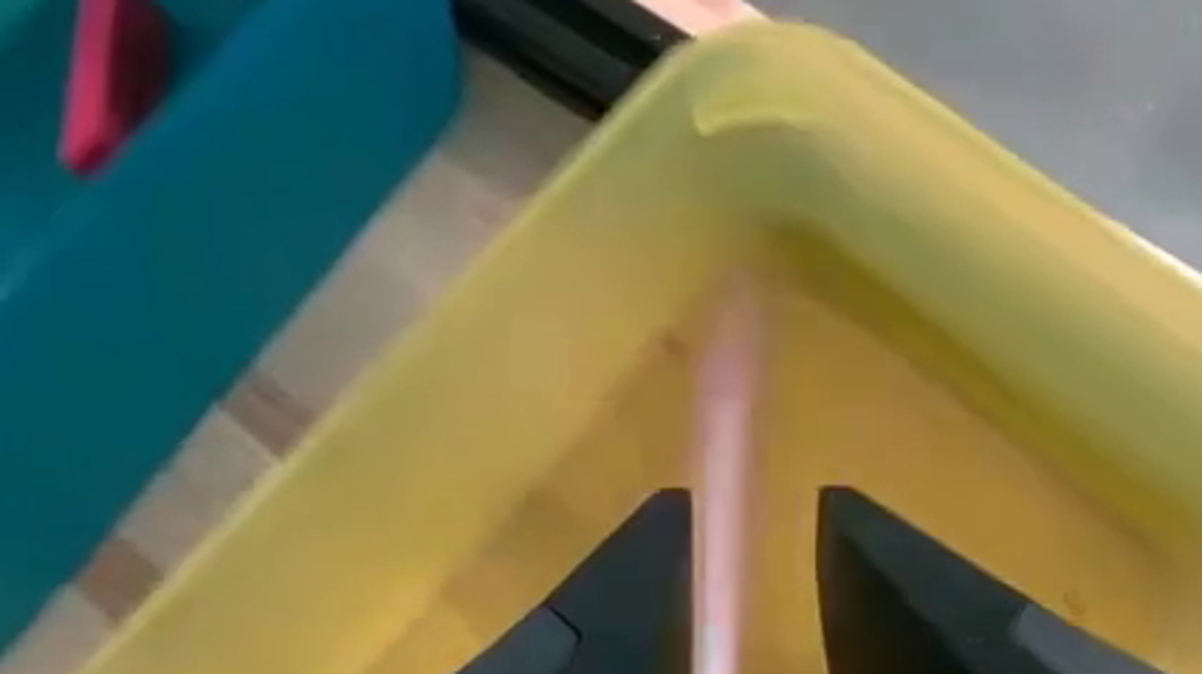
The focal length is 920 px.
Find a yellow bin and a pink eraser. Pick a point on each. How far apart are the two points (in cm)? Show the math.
Yellow bin: at (1084, 342), depth ≈ 13.9 cm
Pink eraser: at (114, 54), depth ≈ 19.1 cm
Offset across the image ≈ 19.1 cm
Depth offset = 19.1 - 13.9 = 5.2 cm
Total distance = √(offset across the image² + depth offset²) = √(19.1² + 5.2²) = 19.8 cm
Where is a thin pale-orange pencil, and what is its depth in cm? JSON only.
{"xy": [726, 509], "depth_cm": 17.7}
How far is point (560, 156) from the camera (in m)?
0.203
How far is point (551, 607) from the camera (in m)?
0.073
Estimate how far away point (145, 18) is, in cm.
20.5
